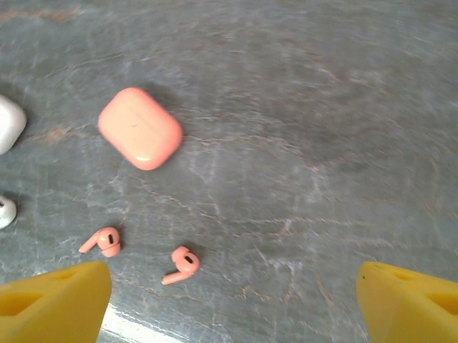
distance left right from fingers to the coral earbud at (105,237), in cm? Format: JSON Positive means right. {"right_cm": -9}
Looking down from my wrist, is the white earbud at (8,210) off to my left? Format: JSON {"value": true}
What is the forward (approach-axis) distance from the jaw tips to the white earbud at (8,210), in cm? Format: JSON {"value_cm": 11}
